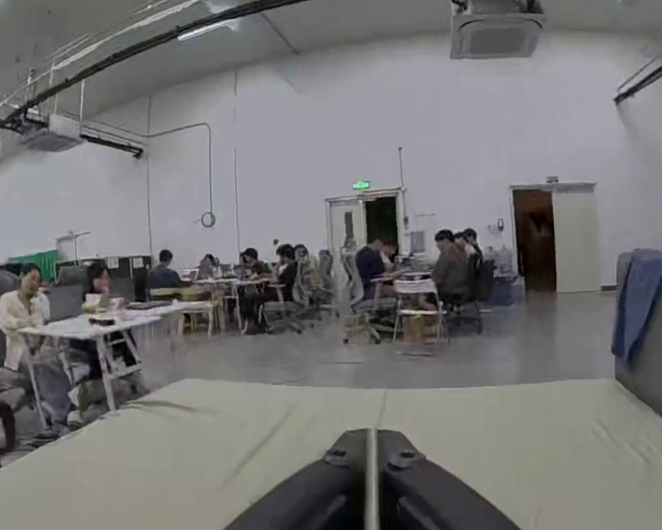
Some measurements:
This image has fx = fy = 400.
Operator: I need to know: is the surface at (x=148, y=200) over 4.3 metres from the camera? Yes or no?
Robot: Yes.
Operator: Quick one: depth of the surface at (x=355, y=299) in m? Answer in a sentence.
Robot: The depth is 4.52 metres.
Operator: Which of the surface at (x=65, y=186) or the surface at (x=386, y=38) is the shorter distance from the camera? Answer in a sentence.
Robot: The surface at (x=386, y=38) is nearer the lens.
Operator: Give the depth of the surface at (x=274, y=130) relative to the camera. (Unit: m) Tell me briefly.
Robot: 7.96 metres, roughly.
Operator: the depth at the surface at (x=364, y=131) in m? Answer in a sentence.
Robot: It's about 7.44 metres away.
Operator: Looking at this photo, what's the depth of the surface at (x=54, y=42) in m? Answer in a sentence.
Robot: The surface at (x=54, y=42) sits about 5.29 metres away.
